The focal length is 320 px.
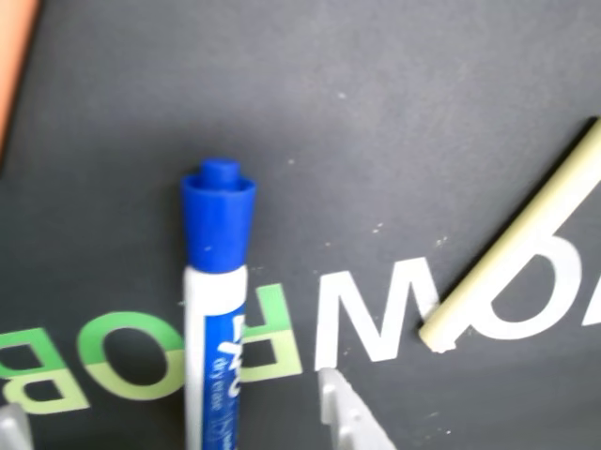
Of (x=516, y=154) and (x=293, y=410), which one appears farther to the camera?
(x=293, y=410)

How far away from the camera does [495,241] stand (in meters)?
0.101

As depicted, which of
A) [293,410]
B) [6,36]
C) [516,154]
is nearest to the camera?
[6,36]

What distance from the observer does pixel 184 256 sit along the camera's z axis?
0.100 meters

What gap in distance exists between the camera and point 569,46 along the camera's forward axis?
0.079 metres

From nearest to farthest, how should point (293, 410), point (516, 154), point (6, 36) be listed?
1. point (6, 36)
2. point (516, 154)
3. point (293, 410)

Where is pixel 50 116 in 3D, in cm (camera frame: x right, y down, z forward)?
(-6.4, -2.9, 8.3)

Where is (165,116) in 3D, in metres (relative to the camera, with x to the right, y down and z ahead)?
(-0.034, -0.029, 0.084)

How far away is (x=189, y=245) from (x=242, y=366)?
58 mm

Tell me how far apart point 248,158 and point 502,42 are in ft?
0.227

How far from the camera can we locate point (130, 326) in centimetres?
11.1

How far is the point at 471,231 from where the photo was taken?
9.9cm

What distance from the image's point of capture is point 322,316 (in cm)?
11.1

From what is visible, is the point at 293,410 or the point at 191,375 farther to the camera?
the point at 293,410

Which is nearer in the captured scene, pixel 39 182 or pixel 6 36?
pixel 6 36

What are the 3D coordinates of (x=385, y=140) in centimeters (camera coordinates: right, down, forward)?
(2.3, -2.4, 8.8)

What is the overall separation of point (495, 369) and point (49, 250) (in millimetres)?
158

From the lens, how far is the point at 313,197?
9.3cm

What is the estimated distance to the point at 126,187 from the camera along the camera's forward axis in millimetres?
91

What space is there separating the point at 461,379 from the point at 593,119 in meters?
0.096

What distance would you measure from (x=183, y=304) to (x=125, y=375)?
0.132 feet

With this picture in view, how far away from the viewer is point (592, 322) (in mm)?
115

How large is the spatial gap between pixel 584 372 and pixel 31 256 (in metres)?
0.201
